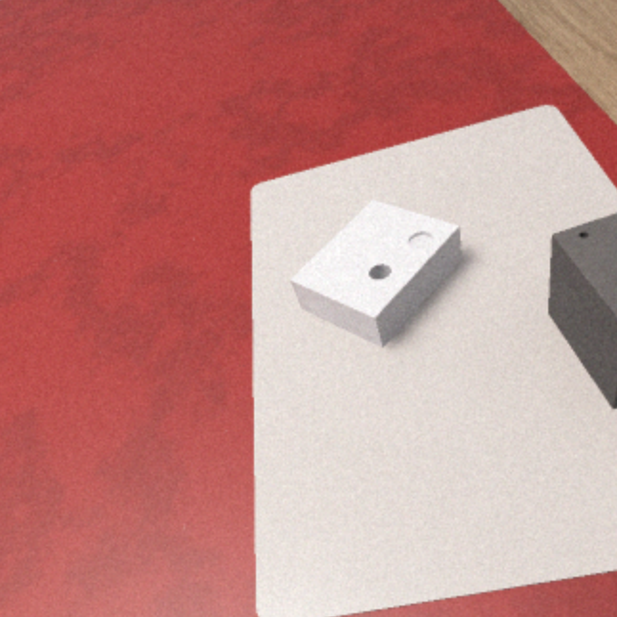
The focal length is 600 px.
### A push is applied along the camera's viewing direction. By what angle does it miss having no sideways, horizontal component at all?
about 47 deg

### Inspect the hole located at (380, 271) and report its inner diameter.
about 0.5 inches

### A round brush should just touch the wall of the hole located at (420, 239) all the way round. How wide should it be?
about 0.6 inches

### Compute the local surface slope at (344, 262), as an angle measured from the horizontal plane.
about 0 deg

